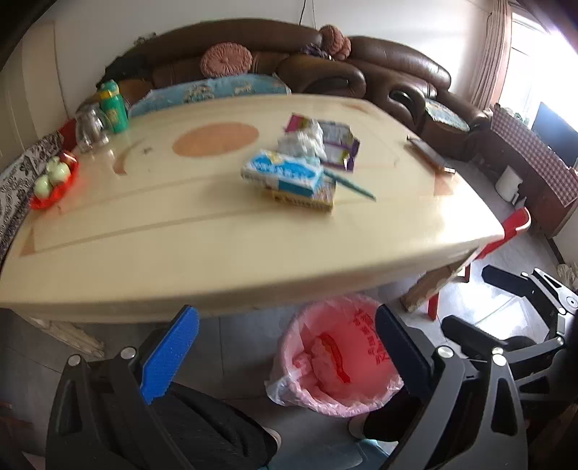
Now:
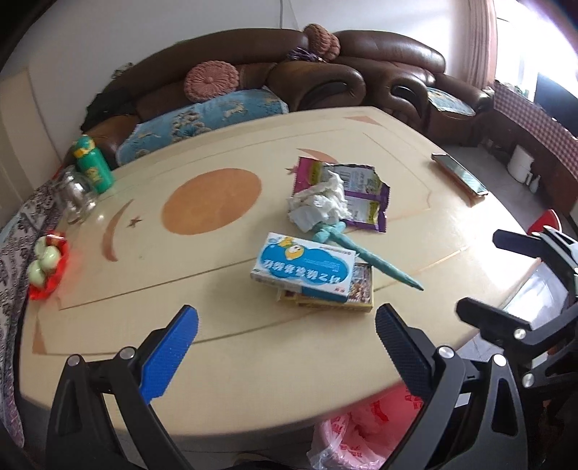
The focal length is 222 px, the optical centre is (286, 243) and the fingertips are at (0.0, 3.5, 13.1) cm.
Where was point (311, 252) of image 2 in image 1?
[290, 164]
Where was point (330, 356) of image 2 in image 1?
[296, 237]
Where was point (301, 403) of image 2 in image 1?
[267, 269]
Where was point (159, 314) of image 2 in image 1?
[158, 206]
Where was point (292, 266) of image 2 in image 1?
[273, 167]
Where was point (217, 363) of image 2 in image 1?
[201, 234]
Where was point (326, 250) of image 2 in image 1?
[300, 163]
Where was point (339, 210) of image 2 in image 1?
[316, 149]
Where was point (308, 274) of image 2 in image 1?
[285, 173]
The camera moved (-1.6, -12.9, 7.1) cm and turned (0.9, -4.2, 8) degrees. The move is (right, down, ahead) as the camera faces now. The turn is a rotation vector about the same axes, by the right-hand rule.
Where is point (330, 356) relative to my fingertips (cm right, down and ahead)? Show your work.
In image 1: (296, 237)
Lens distortion: too large to triangulate
Estimated depth ≈ 21.7 cm
Right of the camera ≈ 4.8 cm
Down from the camera ≈ 12.3 cm
From the fingertips = (right, down, depth) − fingertips = (4.8, 12.3, 21.7) − (0.0, 3.5, 13.1) = (4.8, 8.8, 8.6) cm
Between the fingers? no
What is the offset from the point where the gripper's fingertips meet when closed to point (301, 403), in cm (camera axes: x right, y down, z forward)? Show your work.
In image 1: (267, 269)
Lens distortion: too large to triangulate
Estimated depth ≈ 18.6 cm
Right of the camera ≈ 1.6 cm
Down from the camera ≈ 16.5 cm
From the fingertips = (right, down, depth) − fingertips = (1.6, 16.5, 18.6) − (0.0, 3.5, 13.1) = (1.6, 13.0, 5.5) cm
Between the fingers? no
